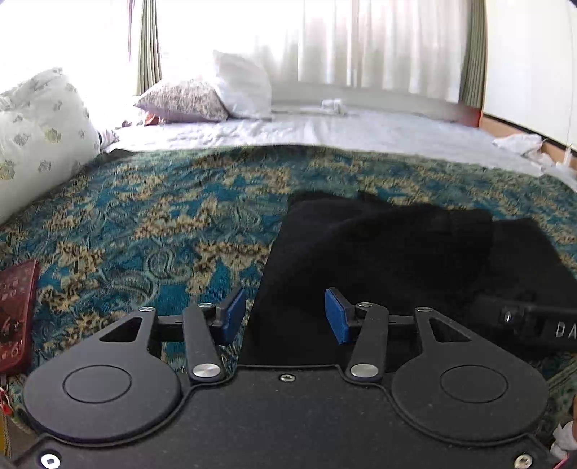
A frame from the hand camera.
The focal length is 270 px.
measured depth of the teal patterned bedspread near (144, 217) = 332 mm
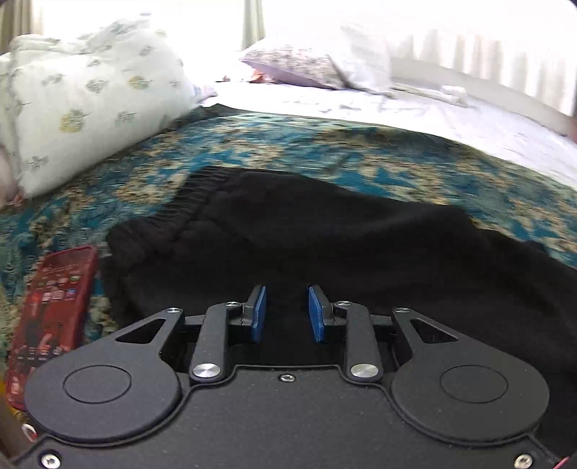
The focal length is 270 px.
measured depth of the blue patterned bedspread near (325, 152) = 374 mm
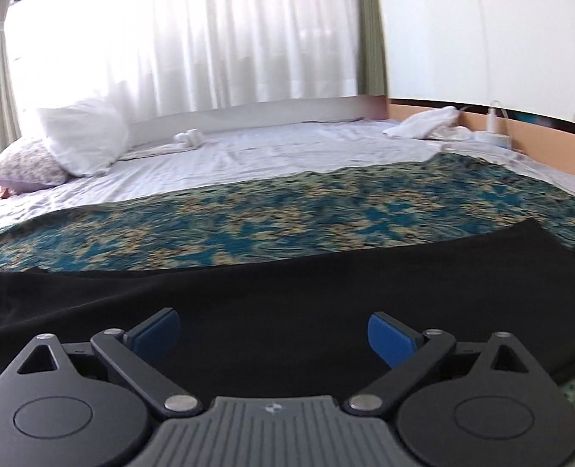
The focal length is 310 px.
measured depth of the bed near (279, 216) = 468 mm
